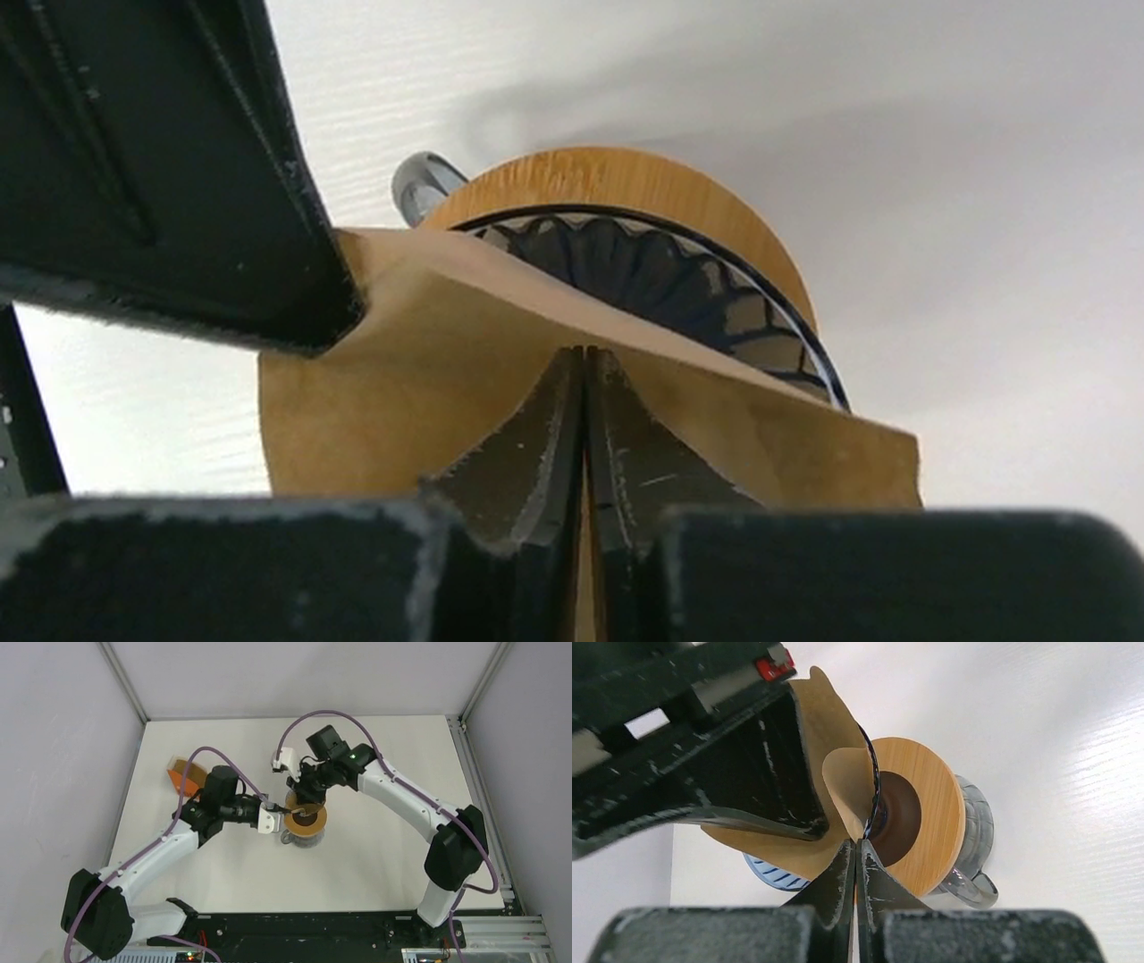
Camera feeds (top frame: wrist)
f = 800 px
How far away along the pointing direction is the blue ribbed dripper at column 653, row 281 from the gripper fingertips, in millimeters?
19 millimeters

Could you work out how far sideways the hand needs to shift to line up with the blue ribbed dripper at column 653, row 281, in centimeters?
Right 1.4 centimeters

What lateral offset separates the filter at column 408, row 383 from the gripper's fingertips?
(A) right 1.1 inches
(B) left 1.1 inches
(B) left 1.1 inches

